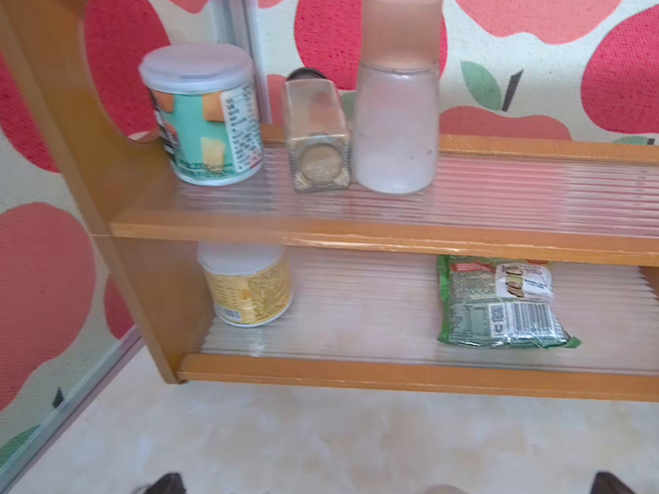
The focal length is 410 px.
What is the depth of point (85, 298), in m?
0.38
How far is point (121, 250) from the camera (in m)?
0.26
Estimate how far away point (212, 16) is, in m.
0.48
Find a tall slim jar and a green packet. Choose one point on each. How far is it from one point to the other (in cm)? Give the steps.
Tall slim jar: pixel (394, 120), depth ≈ 26.0 cm
Green packet: pixel (496, 292), depth ≈ 37.9 cm
Difference across the image ≈ 14.7 cm
Depth difference = 37.9 - 26.0 = 11.9 cm
Total distance = sqrt(difference across the image^2 + depth difference^2) = sqrt(14.7^2 + 11.9^2) = 18.9 cm
